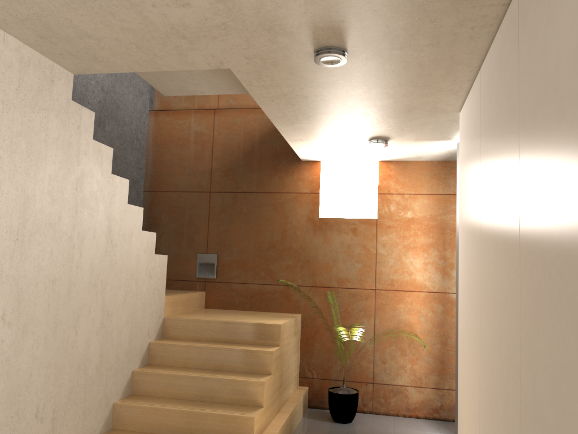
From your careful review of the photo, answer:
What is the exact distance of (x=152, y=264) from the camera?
13.6 feet

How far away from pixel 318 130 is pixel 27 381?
2686 mm

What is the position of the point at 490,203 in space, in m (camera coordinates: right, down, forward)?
(0.95, -0.07, 2.37)

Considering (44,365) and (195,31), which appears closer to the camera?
(195,31)

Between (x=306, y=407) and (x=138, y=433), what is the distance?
1.96 meters

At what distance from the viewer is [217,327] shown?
4.28 m

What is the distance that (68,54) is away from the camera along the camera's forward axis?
109 inches

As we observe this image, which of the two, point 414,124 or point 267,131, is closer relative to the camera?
point 414,124

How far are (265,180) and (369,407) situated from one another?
8.31ft

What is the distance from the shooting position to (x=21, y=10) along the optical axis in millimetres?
2291

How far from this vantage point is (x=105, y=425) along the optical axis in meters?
3.49

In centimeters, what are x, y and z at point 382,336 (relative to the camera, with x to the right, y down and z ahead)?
(93, 119, 497)

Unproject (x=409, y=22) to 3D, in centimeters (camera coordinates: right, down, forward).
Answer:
(54, -88, 226)

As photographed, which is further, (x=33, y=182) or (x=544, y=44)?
(x=33, y=182)

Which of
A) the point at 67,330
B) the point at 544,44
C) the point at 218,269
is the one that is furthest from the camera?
the point at 218,269

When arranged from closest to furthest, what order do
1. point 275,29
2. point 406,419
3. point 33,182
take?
point 275,29, point 33,182, point 406,419

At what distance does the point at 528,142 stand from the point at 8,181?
2411 mm

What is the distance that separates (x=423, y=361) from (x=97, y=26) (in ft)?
13.3

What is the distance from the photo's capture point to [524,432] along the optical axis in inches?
67.7

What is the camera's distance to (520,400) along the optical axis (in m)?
1.77

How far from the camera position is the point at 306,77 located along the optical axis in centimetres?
296

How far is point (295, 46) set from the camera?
2.55 meters

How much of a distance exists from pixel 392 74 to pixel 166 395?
2.79 m
